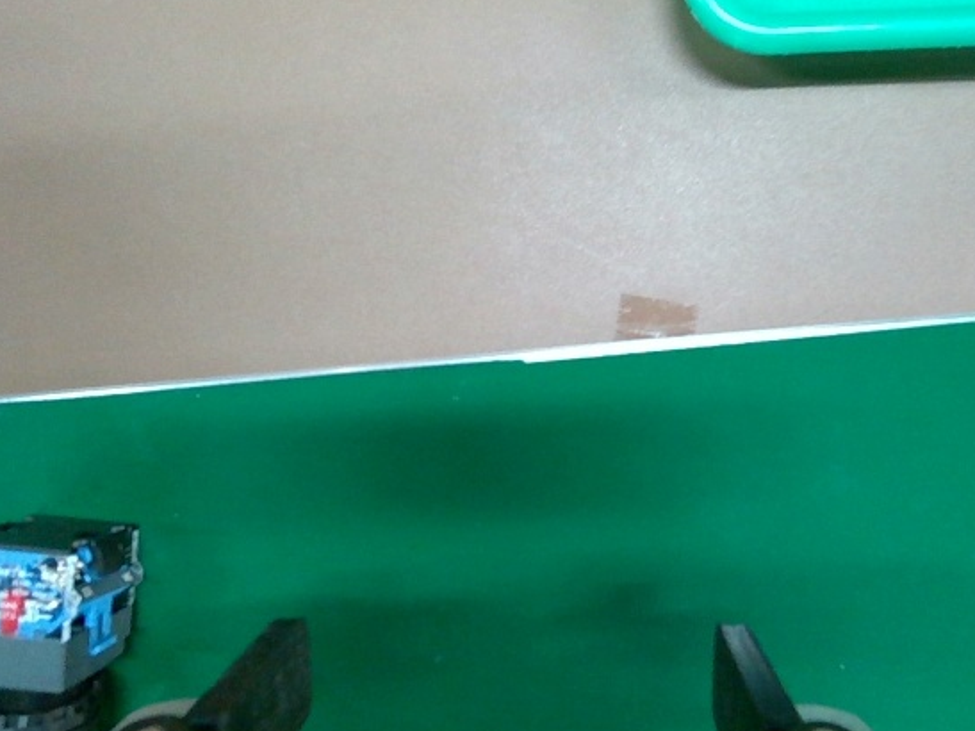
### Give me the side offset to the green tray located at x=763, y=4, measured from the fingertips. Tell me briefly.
From here, 3.2 in right.

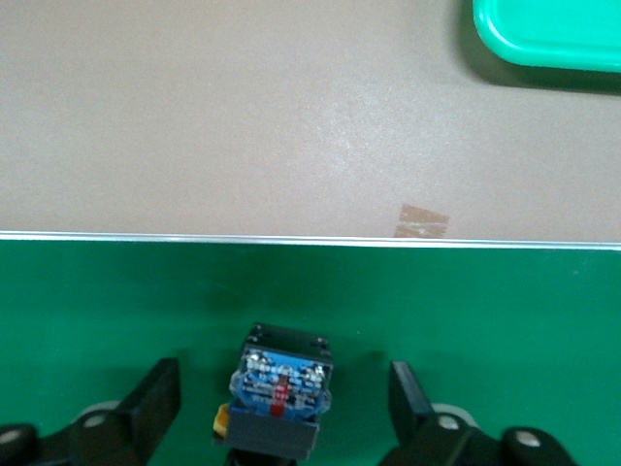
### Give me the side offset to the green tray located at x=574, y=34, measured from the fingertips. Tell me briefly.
From here, 6.4 in right.

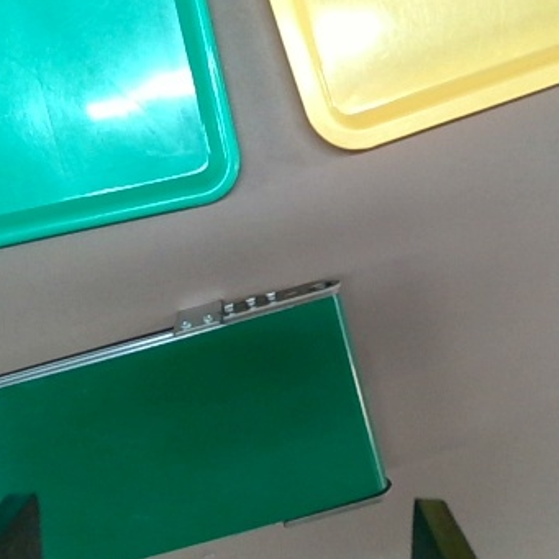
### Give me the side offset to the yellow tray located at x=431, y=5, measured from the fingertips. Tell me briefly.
From here, 4.9 in right.

